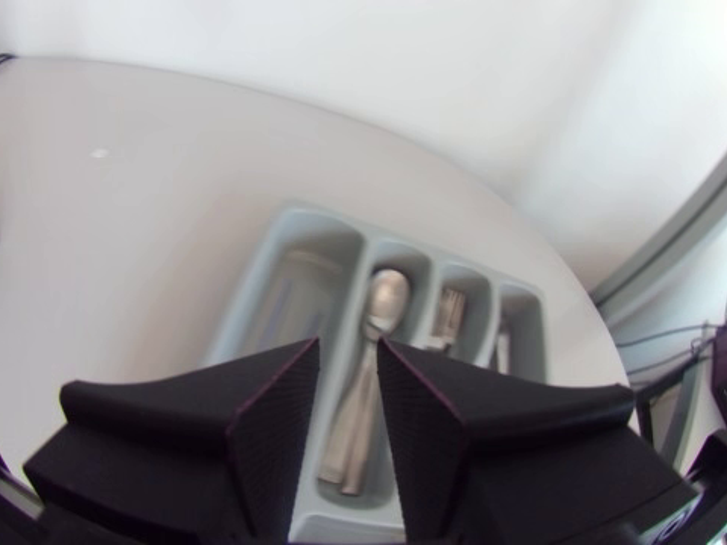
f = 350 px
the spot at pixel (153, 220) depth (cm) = 31.5
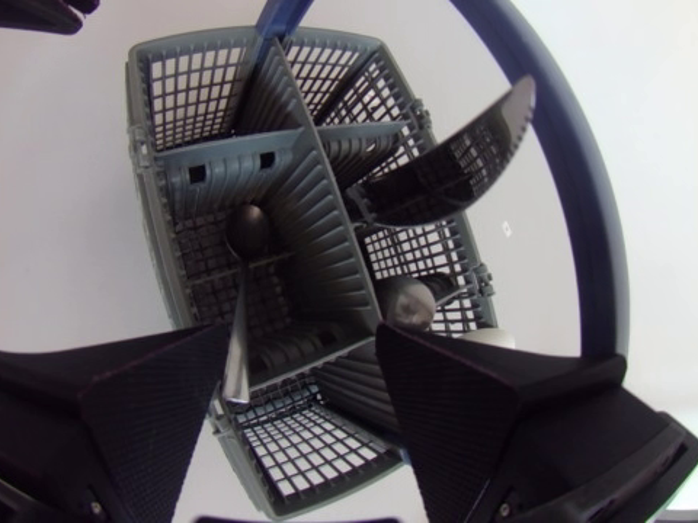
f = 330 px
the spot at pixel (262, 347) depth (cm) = 14.3
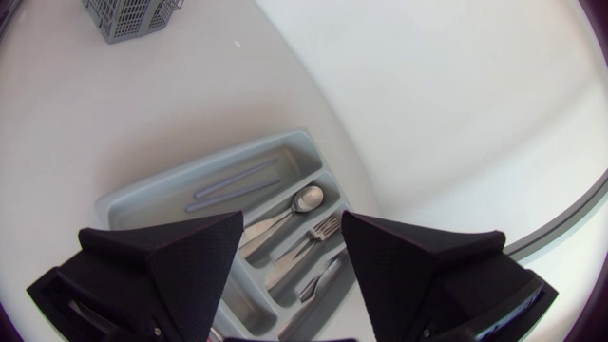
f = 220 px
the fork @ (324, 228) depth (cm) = 37.6
